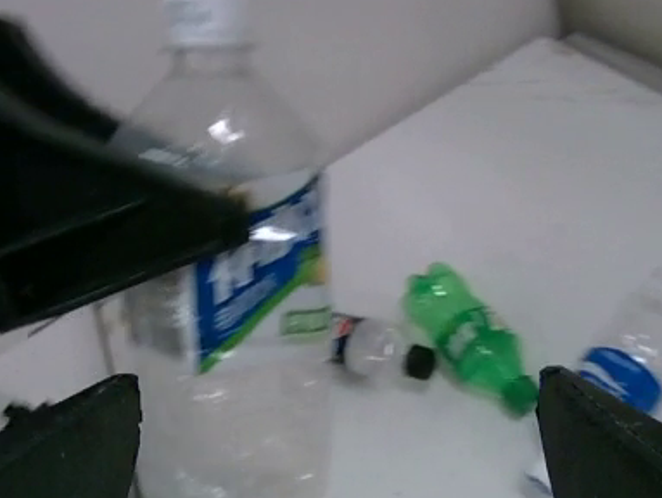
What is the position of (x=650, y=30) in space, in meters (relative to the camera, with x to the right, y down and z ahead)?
(0.379, -0.259, 0.806)

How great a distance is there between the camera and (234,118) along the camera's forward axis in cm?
22.8

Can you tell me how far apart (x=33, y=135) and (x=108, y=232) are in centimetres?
3.5

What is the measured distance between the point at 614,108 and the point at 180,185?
0.68m

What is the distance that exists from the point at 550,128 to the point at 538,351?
1.021ft

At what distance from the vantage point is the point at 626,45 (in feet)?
2.83

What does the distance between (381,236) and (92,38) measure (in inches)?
14.70

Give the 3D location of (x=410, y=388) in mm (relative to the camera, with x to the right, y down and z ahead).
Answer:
(73, 128, 618)

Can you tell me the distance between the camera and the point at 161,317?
0.23 meters

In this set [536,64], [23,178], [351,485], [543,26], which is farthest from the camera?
[543,26]

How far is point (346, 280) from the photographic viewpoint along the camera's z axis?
0.75 metres

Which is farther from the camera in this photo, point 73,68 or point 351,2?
point 351,2

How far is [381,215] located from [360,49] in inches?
8.71

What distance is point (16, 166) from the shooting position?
8.42 inches

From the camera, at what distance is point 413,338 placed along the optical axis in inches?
25.88

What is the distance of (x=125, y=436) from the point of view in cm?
13.9

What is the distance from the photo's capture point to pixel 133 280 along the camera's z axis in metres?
0.22

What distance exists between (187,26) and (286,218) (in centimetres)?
7.0

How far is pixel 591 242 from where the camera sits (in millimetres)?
650

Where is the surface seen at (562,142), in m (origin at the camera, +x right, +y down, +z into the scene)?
(0.261, -0.119, 0.767)

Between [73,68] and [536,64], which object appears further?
[536,64]

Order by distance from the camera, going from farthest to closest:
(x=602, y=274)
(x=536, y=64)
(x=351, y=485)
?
1. (x=536, y=64)
2. (x=602, y=274)
3. (x=351, y=485)

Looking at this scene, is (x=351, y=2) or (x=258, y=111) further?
(x=351, y=2)
